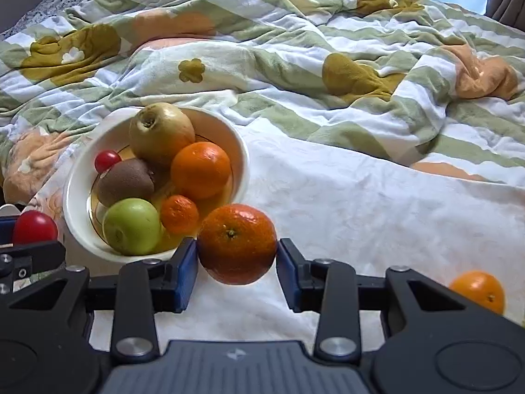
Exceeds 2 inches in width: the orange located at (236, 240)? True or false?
False.
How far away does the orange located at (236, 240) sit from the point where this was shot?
~126 millimeters.
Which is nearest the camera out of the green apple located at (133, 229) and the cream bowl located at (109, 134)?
The green apple.
